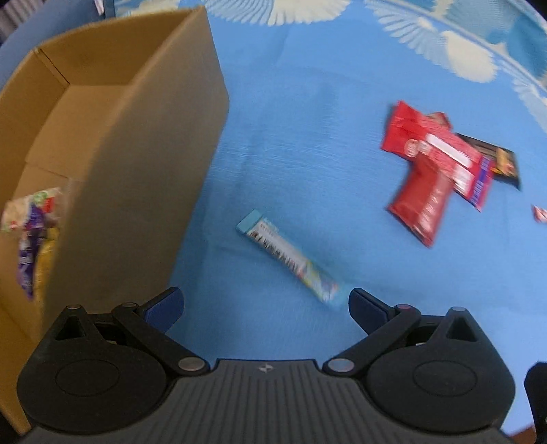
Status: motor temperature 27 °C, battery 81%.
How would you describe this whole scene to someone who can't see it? A black two-jawed gripper reaches in over a blue patterned cloth, with a slim pale-blue packet lying between its jaws. A few red and dark shiny packets are scattered to the upper right. An open cardboard box on the left has some colourful wrapped items inside.
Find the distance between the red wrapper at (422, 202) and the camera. Around 0.21 m
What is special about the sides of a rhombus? All four sides of a rhombus are equal in length.
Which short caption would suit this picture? Gripper over scattered small packets
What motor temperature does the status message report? 27 °C
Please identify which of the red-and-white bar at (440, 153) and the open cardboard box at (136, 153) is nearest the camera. The open cardboard box
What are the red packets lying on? A blue patterned cloth
